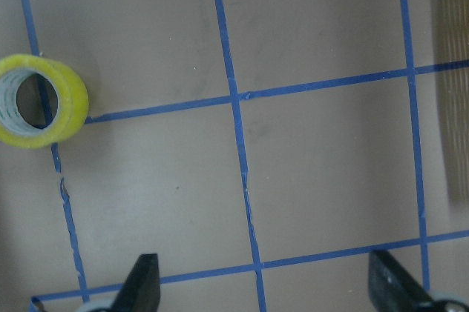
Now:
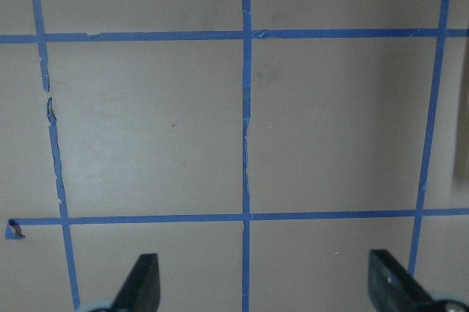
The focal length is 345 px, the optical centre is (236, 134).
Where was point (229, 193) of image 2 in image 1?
[238, 245]
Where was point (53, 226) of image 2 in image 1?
[74, 298]
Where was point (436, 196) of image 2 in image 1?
[437, 222]
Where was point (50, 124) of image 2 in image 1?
[64, 201]
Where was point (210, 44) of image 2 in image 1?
[202, 110]
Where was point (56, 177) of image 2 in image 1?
[73, 251]
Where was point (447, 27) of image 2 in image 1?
[415, 65]
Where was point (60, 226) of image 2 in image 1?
[81, 297]
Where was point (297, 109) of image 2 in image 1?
[290, 158]
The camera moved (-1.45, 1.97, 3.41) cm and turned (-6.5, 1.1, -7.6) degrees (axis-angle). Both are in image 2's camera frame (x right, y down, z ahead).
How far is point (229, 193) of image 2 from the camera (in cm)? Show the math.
Match in image 1: (238, 245)
Lens distortion: small
Corrected for the turn = (238, 245) rotated by (6.5, -1.1, 7.6) degrees = (220, 202)
Shift in x = 220 - 229 = -9 px, too small to triangulate
Depth by eye ~ 46.5 cm
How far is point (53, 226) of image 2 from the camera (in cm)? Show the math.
Match in image 1: (74, 298)
Lens distortion: small
Corrected for the turn = (74, 298) rotated by (6.5, -1.1, 7.6) degrees = (56, 232)
Shift in y = 232 - 226 = 6 px, too small to triangulate
Depth by eye ~ 47.0 cm
